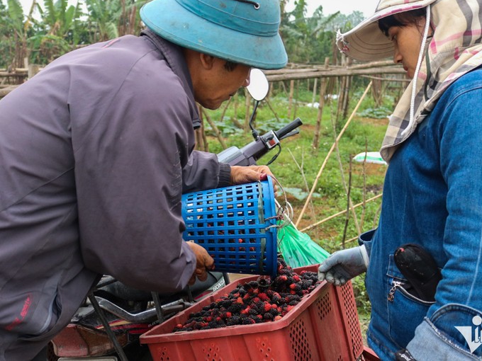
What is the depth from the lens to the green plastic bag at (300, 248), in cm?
294.9
